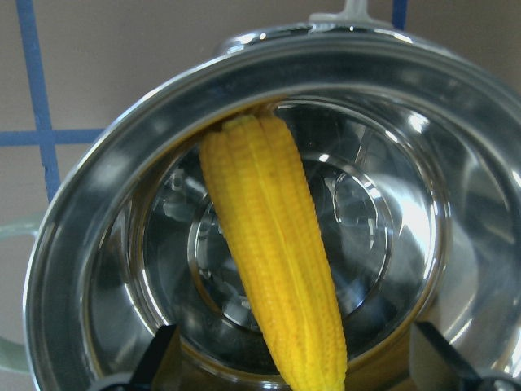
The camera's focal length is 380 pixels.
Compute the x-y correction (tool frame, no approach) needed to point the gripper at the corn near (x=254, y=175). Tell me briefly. 1.6 centimetres to the left and 6.5 centimetres up.
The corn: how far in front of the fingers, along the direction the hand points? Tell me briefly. Roughly 2.7 centimetres.
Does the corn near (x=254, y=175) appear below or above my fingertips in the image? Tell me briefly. The corn near (x=254, y=175) appears above the fingertips in the image.
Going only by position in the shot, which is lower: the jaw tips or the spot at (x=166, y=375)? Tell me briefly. In the shot, the spot at (x=166, y=375) appears lower than the jaw tips.
